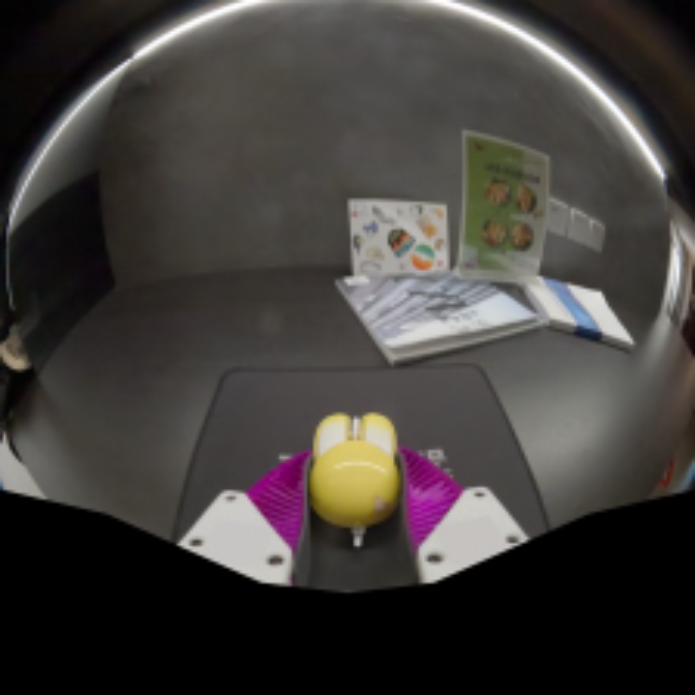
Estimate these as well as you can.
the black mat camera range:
241 millimeters
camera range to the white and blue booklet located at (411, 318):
375 millimeters
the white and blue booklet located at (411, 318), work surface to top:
24 millimeters
